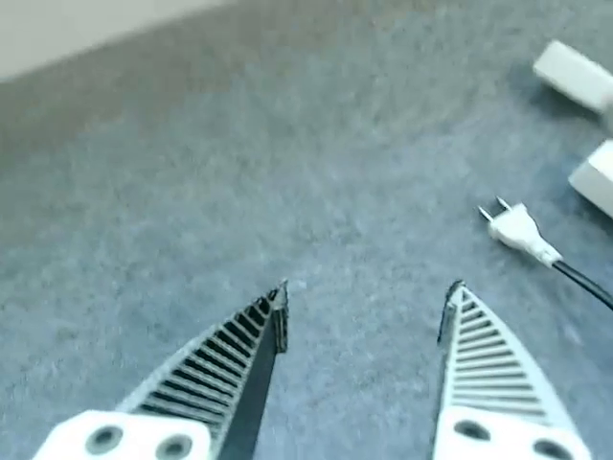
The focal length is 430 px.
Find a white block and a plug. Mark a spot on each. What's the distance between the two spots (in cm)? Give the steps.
White block: at (565, 69), depth ≈ 25.2 cm
Plug: at (511, 225), depth ≈ 23.9 cm
Difference across the image ≈ 9.8 cm
Depth difference = 25.2 − 23.9 = 1.3 cm
Total distance = √(difference across the image² + depth difference²) = √(9.8² + 1.3²) = 9.9 cm
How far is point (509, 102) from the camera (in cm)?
27.8
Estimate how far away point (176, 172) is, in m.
0.34
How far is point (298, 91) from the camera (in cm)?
33.7
